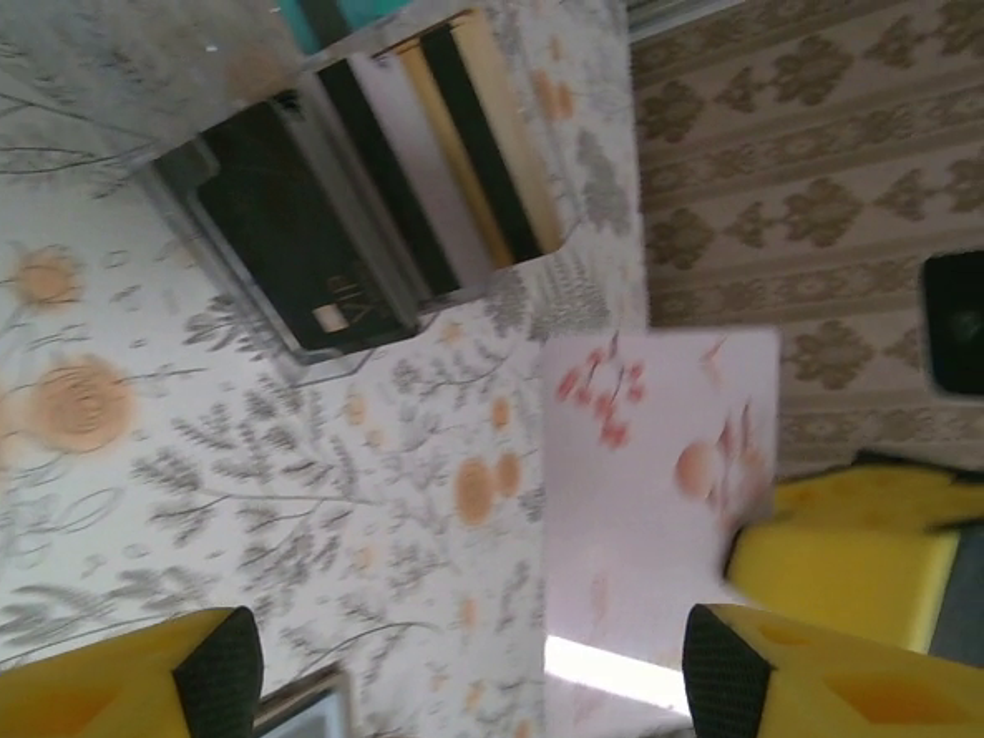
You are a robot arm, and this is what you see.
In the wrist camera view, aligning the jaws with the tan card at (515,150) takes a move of 0.018 m to the right and 0.051 m up.
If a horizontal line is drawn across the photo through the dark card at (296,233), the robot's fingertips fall below it.
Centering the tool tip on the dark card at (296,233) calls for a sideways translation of 0.058 m to the left.
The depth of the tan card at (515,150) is 0.231 m.
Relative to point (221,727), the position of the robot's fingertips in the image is higher.
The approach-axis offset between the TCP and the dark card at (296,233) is 0.153 m.
